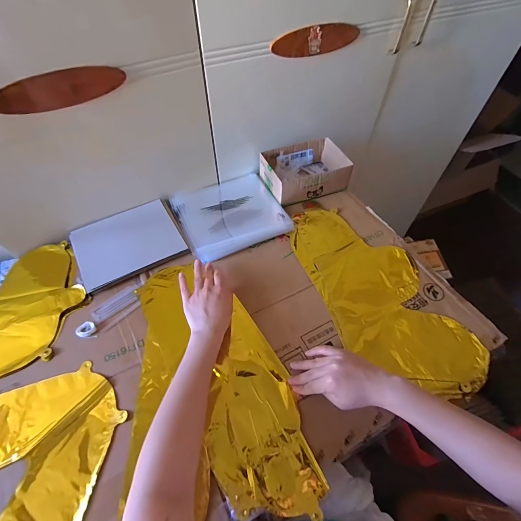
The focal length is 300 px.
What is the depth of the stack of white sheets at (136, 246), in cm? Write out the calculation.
Opposite edges: (76, 264), (176, 221)
True span ≈ 22.0 cm
Span in pixels = √((176 − 76)² + (264 − 221)²) = 109 px
Distance from the camera = focal length × true span ÷ span in pixels = 300 × 22.0 ÷ 109 = 60.6 cm
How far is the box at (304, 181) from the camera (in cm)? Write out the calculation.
Opposite edges: (262, 181), (350, 160)
True span ≈ 21.3 cm
Span in pixels = √((350 − 262)² + (181 − 160)²) = 90 px
Distance from the camera = focal length × true span ÷ span in pixels = 300 × 21.3 ÷ 90 = 71.0 cm
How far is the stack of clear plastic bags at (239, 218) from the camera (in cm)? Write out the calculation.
Opposite edges: (184, 233), (275, 198)
True span ≈ 21.6 cm
Span in pixels = √((275 − 184)² + (233 − 198)²) = 97 px
Distance from the camera = focal length × true span ÷ span in pixels = 300 × 21.6 ÷ 97 = 66.8 cm
